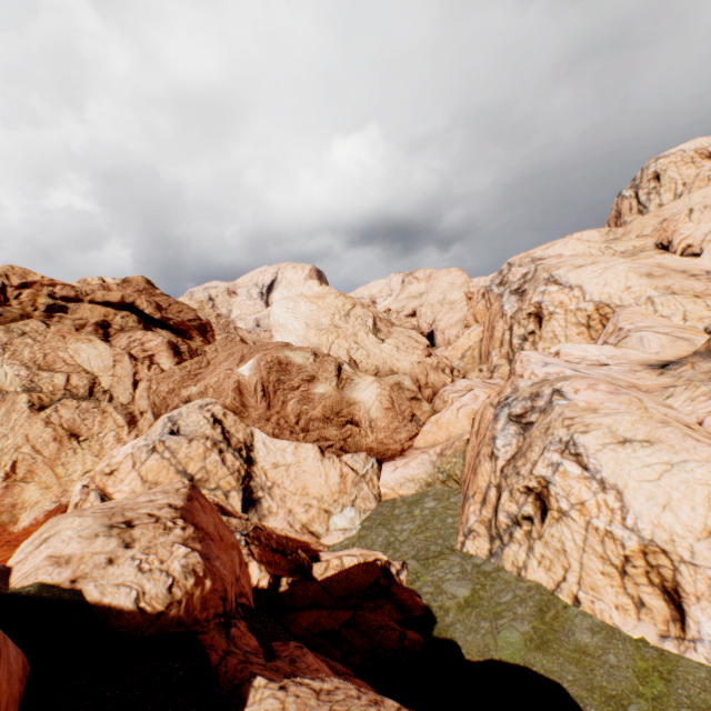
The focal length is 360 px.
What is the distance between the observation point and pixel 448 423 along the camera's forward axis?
30344 millimetres

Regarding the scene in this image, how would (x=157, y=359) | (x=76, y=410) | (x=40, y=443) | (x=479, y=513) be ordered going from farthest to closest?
(x=157, y=359)
(x=76, y=410)
(x=40, y=443)
(x=479, y=513)

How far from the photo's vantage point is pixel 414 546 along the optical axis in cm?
2014

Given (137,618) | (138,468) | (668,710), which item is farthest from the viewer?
(138,468)

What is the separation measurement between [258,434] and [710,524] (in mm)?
26128

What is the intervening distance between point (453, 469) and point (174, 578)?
22872mm

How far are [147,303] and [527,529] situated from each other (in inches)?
1741

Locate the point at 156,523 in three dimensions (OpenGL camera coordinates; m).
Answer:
(-4.19, -3.54, -7.47)

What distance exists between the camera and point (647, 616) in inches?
464

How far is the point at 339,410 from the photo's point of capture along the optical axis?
3014 centimetres

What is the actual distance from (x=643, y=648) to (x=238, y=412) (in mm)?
26198

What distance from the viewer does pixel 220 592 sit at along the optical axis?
21.2ft

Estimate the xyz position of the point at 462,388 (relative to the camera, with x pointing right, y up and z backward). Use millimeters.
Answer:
(10630, -3250, -35250)

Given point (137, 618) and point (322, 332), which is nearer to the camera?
point (137, 618)

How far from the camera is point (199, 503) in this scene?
9.52 m

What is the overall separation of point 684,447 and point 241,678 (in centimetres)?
1541

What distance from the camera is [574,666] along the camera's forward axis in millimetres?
11117

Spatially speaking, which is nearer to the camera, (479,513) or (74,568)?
(74,568)

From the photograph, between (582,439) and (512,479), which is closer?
(582,439)

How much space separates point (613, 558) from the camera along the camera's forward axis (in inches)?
482

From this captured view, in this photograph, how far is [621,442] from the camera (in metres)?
13.5

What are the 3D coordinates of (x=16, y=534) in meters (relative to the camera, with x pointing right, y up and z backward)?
(-23.03, -12.18, -24.12)

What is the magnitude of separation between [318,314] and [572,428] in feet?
96.7
